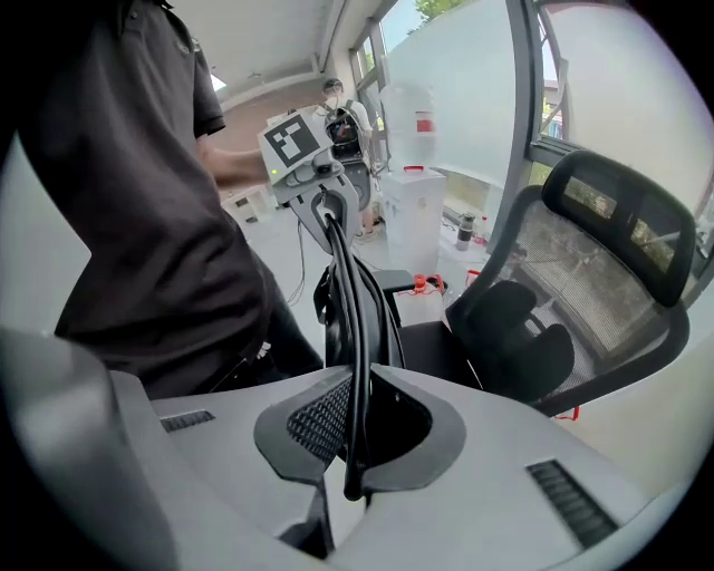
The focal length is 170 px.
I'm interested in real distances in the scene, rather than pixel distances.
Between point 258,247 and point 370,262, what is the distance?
2.046m

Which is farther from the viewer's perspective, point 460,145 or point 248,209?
point 248,209

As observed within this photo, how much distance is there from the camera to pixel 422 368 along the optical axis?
20.74 inches

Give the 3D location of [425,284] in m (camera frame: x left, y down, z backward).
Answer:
(-0.288, 0.005, -0.749)

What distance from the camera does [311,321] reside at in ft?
4.752

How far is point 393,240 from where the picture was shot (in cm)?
117.1

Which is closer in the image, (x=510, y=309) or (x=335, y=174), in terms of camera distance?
(x=335, y=174)

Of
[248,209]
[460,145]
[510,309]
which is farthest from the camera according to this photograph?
[248,209]

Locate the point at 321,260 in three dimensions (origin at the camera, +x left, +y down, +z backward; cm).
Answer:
(50.1, -28.8, -201.3)

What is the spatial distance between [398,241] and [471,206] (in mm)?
666

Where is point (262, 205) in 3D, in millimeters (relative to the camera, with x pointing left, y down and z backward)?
(2269, -1773, -3293)

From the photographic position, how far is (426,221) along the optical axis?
0.942m

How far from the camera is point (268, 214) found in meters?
3.455

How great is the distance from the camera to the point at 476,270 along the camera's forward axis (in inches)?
35.03

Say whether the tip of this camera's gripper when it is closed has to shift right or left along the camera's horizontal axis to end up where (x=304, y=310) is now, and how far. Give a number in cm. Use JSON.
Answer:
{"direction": "left", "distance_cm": 55.3}

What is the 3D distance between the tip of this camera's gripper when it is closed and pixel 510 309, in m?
0.471

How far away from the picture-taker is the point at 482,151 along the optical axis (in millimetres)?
756

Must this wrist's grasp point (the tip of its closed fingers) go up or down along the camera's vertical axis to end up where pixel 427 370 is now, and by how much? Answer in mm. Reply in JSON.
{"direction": "down", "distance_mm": 246}

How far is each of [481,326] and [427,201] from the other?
0.715 m

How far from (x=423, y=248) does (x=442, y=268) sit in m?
0.226

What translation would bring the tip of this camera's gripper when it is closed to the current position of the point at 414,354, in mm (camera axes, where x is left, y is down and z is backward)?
(-190, 196, -454)

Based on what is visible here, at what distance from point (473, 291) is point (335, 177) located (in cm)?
48.8

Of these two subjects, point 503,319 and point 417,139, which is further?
point 417,139

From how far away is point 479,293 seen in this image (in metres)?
0.449

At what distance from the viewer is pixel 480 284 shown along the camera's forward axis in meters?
0.447

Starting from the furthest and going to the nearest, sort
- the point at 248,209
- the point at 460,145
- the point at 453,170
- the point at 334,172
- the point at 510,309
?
the point at 248,209 > the point at 453,170 > the point at 460,145 > the point at 510,309 > the point at 334,172

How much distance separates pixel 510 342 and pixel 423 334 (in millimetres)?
305
